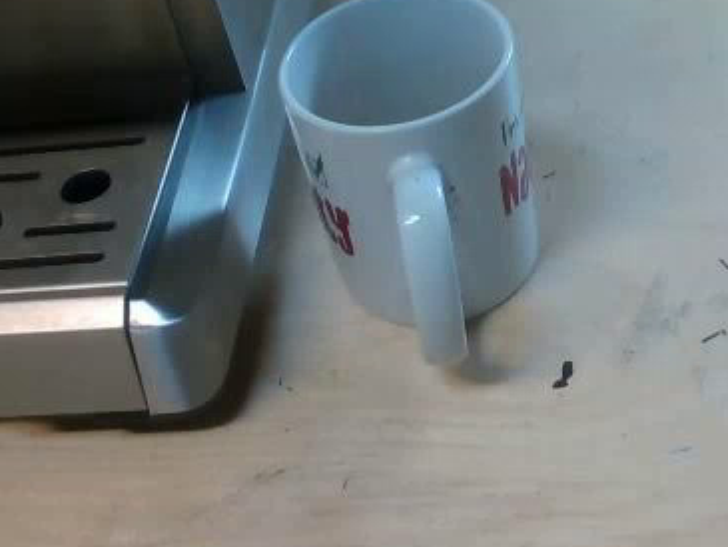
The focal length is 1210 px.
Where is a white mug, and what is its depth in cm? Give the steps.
Pixel: (415, 178)
Endpoints: (318, 207), (524, 143)
Size in the image = √((524 - 318)² + (207 - 143)²) = 216 px
True size ≈ 7.6 cm
Distance from the camera = focal length · true size / size in the image = 1210 · 7.6 / 216 = 42.6 cm
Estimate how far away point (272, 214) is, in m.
0.51
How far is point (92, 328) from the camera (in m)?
0.41
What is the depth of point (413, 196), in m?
0.38
